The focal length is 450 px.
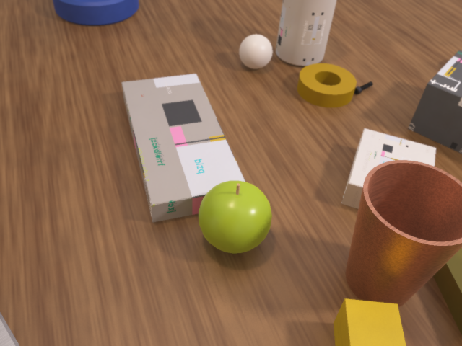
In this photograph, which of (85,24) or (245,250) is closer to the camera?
(245,250)

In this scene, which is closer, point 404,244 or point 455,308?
point 404,244

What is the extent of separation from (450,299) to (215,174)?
0.714 feet

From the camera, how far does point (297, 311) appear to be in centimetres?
34.2

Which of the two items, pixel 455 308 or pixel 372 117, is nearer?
pixel 455 308

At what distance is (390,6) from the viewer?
753 millimetres

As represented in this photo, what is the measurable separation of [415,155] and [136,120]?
0.917 feet

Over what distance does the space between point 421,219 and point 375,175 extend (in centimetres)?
6.2

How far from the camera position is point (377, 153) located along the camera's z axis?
435 millimetres

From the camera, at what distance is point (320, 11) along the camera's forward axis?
541 mm

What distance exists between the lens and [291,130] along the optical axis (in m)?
0.499

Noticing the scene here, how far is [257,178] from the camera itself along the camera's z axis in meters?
0.442

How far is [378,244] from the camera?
0.296 meters

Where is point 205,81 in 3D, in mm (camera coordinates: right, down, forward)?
(-32, -115, 560)

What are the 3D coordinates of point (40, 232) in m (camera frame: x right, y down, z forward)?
(-0.162, 0.051, 0.380)

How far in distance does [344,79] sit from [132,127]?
0.872ft

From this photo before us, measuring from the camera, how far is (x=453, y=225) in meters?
0.315

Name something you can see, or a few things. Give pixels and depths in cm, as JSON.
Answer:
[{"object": "cup", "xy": [416, 213], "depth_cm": 34.5}, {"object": "box", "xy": [177, 143], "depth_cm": 43.6}]
